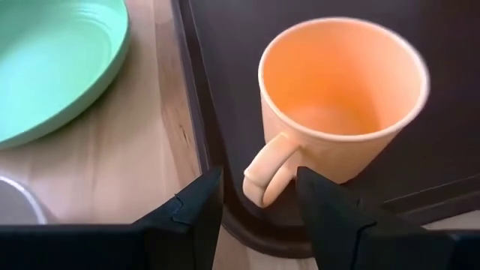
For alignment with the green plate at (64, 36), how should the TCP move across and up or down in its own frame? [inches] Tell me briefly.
It's 9.9 in to the left and 2.9 in up.
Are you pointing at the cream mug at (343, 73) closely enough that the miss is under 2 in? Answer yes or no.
No
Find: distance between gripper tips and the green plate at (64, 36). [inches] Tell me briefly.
The fingertips are 14.4 in from the green plate.
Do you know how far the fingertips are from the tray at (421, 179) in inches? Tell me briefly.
6.0 in away.
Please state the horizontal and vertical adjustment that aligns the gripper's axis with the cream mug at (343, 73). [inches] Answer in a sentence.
Move the gripper 2.5 in to the right and 1.5 in up.
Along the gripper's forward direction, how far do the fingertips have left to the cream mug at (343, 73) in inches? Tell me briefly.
3.2 in along the approach axis.
